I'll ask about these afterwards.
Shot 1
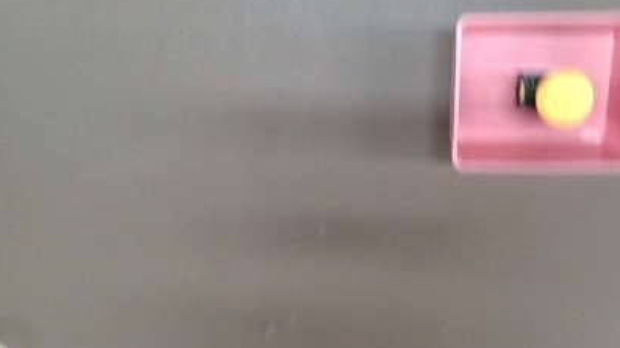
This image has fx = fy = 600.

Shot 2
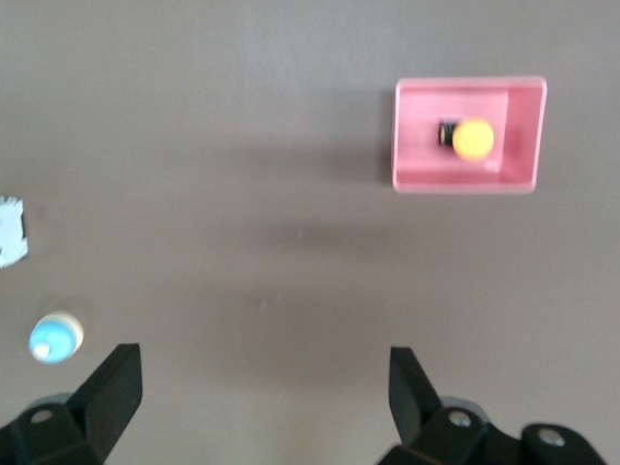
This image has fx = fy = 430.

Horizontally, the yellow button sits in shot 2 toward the right.
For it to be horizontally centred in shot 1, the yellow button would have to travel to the left.
